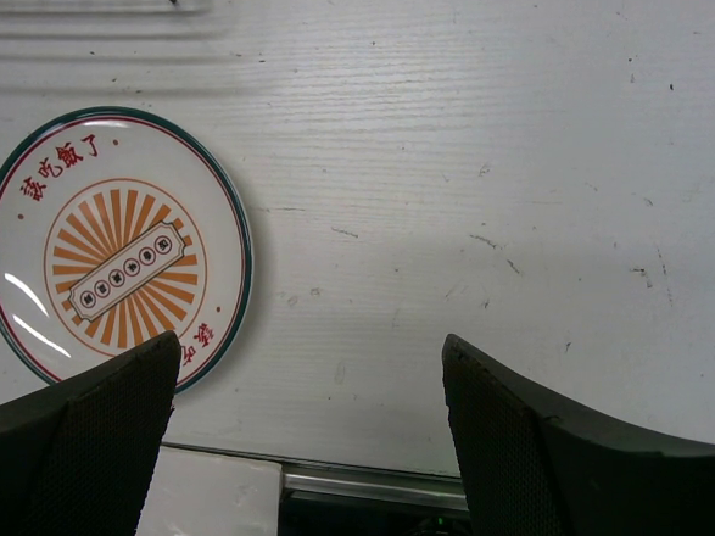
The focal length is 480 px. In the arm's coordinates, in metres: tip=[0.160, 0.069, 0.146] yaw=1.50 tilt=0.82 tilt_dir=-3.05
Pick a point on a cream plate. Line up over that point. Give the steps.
Cream plate: at (116, 238)
Going straight down, the gripper lands at: (358, 301)
Error right in the picture ≈ -0.151 m
Error up in the picture ≈ 0.036 m
Picture right, in the arm's axes = (cos(yaw), sin(yaw)) = (cos(1.50), sin(1.50)) = (0.071, 0.997)
Picture up, in the arm's axes = (-sin(yaw), cos(yaw)) = (-0.997, 0.071)
Move = error right × picture right + error up × picture up = -0.151 × (0.071, 0.997) + 0.036 × (-0.997, 0.071) = (-0.047, -0.148) m
Goal = tip + move = (0.160, 0.069) + (-0.047, -0.148) = (0.113, -0.079) m
Length of the move = √((-0.047)² + (-0.148)²) = 0.155 m
Already lined up (within 0.02 m)? 0.155 ≥ 0.02, so no
